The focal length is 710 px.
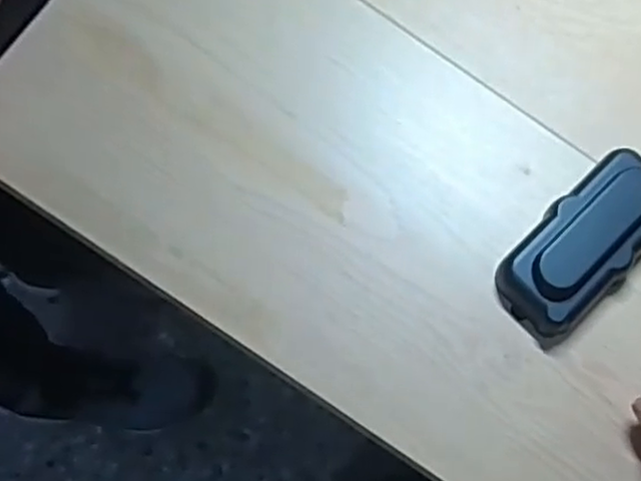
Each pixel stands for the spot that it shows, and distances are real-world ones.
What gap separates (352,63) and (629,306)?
0.675ft

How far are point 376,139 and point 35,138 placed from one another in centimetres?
17.5

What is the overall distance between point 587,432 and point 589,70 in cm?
20.8

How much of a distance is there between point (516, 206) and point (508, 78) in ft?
0.251

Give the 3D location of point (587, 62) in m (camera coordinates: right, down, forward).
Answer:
(0.156, -0.102, 0.411)

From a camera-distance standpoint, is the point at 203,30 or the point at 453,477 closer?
the point at 453,477

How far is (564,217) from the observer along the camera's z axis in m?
0.363

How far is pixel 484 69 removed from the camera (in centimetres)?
41.6

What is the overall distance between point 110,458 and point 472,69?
88.5 centimetres

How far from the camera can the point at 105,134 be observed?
0.423 m

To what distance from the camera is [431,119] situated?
410mm

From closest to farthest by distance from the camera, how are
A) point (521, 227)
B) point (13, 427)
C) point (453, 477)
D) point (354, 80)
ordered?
point (453, 477), point (521, 227), point (354, 80), point (13, 427)

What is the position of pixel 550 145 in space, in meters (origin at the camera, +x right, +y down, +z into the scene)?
(0.130, -0.052, 0.395)

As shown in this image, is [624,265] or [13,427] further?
[13,427]

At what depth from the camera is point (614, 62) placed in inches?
16.15

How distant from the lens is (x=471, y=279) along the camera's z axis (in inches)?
14.86

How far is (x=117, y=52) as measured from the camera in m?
0.436

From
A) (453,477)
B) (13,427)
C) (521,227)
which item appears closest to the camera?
(453,477)

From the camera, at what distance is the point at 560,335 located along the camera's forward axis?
0.358m

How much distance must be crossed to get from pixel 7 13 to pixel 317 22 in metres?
0.160

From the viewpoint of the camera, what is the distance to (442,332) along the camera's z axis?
0.371 metres

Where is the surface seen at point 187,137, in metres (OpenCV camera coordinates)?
(-0.066, -0.051, 0.422)

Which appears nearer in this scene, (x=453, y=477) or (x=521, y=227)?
(x=453, y=477)
